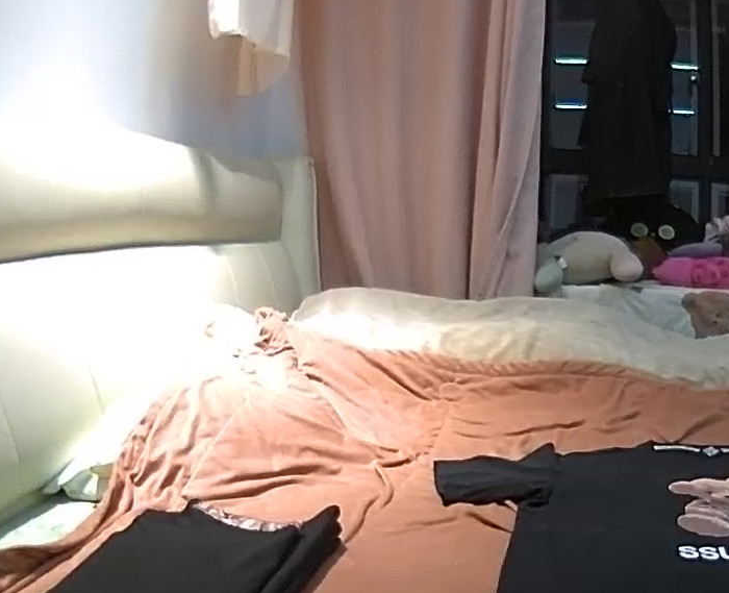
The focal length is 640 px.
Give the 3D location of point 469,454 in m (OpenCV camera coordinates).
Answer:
(0.170, 0.258, 1.013)

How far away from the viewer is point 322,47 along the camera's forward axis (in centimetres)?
221.7

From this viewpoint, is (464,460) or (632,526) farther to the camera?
(464,460)

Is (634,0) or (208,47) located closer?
(208,47)

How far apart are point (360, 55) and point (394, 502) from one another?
68.91 inches

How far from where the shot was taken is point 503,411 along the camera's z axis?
126.5 cm

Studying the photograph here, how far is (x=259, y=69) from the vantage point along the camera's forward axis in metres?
2.001

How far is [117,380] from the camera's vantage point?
3.782ft

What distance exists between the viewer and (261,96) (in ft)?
7.113

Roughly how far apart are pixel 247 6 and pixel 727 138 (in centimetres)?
222.9

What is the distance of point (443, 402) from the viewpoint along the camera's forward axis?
1326 millimetres

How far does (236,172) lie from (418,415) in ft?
3.212

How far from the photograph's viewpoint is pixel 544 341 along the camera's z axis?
141.6cm

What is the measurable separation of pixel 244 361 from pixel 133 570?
2.279ft

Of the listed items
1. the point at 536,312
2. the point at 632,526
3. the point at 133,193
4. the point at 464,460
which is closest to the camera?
the point at 632,526

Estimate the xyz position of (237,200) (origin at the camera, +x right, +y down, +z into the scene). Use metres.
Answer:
(-0.373, -0.289, 1.843)

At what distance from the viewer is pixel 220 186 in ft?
5.720

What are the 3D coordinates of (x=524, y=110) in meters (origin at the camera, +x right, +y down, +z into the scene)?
(0.466, -0.611, 1.969)

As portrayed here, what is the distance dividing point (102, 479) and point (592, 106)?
210.5cm

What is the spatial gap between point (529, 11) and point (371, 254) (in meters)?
0.966

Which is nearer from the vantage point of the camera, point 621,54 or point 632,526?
point 632,526

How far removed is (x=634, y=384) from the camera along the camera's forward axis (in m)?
1.276

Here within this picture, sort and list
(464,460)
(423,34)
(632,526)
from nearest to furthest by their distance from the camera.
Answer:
(632,526), (464,460), (423,34)
